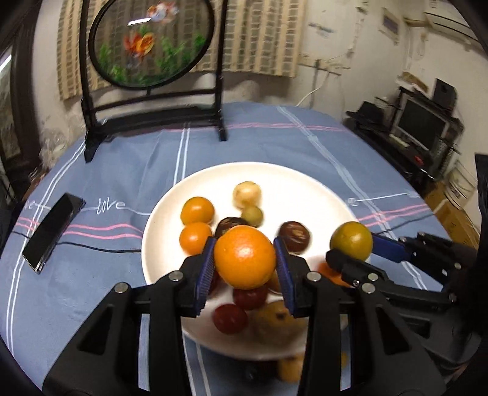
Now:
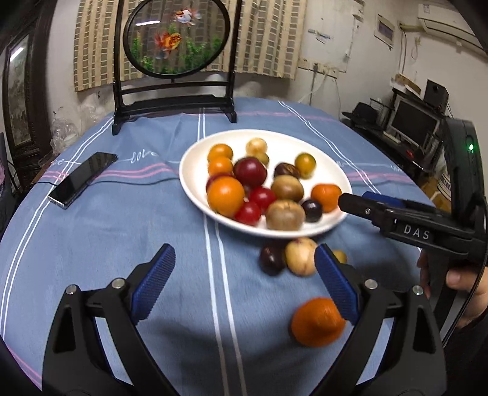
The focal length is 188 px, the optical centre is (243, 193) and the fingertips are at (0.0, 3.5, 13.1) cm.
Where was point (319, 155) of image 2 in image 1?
[327, 196]
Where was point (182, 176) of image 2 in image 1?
[145, 251]
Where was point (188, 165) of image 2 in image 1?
[154, 232]
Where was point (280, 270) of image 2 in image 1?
[269, 380]
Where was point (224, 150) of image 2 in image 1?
[202, 208]
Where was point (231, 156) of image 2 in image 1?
[210, 216]
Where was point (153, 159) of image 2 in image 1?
[118, 214]
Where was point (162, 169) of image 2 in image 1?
[126, 233]
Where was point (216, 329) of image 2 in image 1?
out of view
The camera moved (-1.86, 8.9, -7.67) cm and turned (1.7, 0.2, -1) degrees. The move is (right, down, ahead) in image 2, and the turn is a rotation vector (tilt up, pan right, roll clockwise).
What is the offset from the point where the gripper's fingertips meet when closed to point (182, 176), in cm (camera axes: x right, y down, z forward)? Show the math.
Same point in image 1: (145, 251)
Lens distortion: too large to triangulate
Depth by eye ≈ 22.8 cm
Right of the camera ≈ -7.8 cm
Down from the camera ≈ -2.2 cm
Offset = (right, down, depth) - fingertips = (-7.8, -2.2, 22.8) - (0.0, 3.5, 13.1) = (-7.8, -5.7, 9.7) cm
If I closed now, would that point be between the fingertips? no
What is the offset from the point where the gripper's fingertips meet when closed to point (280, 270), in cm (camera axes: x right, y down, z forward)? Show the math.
Same point in image 1: (269, 380)
Lens distortion: too large to triangulate
Depth by eye ≈ 16.7 cm
Right of the camera ≈ 3.5 cm
Down from the camera ≈ 7.4 cm
Offset = (right, down, depth) - fingertips = (3.5, 7.4, 16.7) - (0.0, 3.5, 13.1) = (3.5, 3.9, 3.6) cm
If I closed now, would that point be between the fingertips? no
